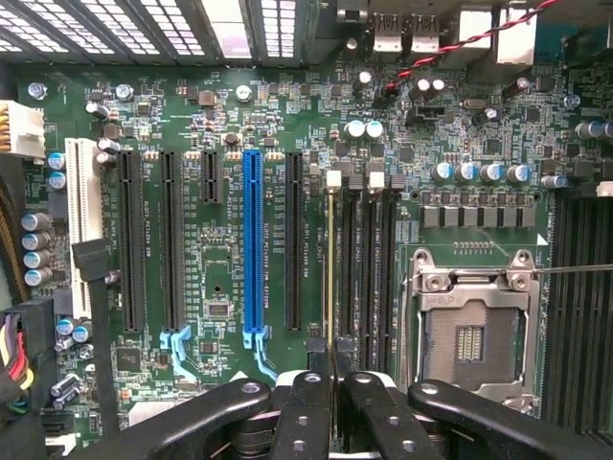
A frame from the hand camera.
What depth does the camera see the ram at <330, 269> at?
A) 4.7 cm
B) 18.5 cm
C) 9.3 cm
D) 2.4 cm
B
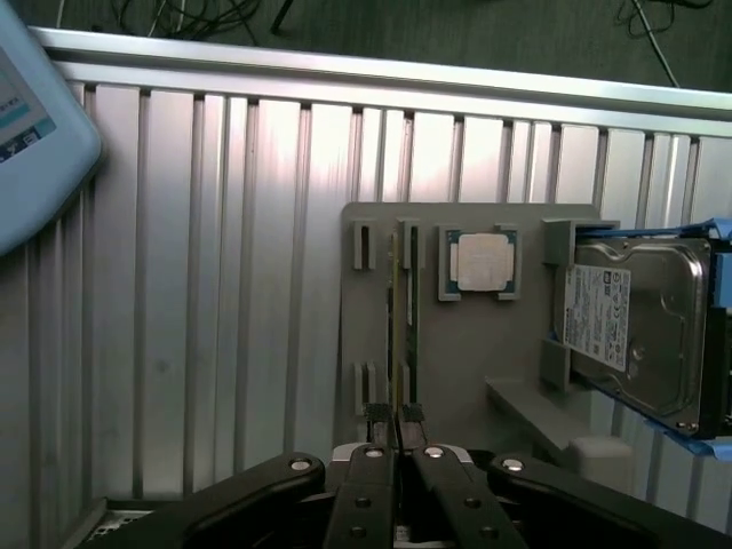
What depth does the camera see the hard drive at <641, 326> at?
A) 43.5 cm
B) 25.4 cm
B
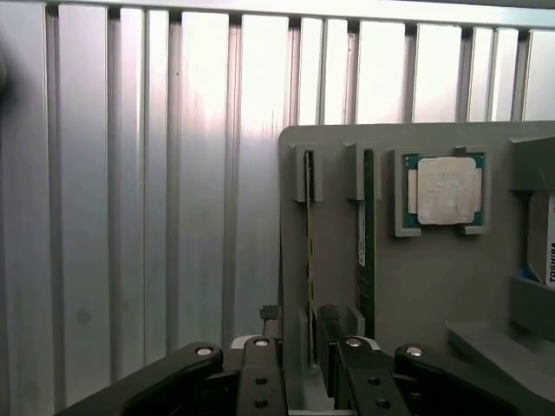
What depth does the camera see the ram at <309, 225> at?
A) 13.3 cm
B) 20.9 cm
B
